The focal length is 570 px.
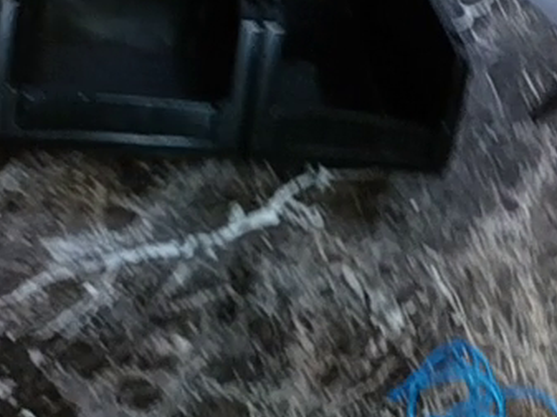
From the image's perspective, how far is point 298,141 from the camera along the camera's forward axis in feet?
0.912

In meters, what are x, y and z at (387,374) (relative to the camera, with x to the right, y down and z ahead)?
(0.052, 0.081, 0.265)

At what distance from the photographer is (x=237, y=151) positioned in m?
0.268

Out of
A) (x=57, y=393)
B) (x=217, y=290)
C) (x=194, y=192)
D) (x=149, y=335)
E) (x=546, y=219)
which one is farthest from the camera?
(x=546, y=219)

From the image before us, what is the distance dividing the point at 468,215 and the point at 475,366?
9.9 cm

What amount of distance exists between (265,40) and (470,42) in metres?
0.268

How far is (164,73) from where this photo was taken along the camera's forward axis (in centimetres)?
31.9

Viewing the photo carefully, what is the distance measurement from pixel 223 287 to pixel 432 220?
13.5 centimetres

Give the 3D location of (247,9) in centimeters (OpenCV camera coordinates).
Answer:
(-1.5, -9.1, 25.1)

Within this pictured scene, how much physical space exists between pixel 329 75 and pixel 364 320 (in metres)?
0.166

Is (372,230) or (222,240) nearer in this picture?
(222,240)

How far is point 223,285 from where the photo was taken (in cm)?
26.4

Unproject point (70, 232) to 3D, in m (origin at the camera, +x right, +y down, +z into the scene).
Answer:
(-0.097, 0.011, 0.253)

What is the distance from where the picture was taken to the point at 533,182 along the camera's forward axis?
377 millimetres

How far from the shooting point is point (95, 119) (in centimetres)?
24.5

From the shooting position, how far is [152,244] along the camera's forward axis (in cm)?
26.4

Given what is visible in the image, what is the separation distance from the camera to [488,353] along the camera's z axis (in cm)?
28.9

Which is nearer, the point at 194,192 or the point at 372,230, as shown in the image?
the point at 194,192

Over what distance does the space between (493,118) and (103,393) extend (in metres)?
0.328

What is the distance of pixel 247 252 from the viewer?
277 millimetres

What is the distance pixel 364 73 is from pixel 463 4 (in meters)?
0.184

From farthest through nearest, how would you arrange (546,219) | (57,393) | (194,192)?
(546,219), (194,192), (57,393)

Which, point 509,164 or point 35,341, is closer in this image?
point 35,341
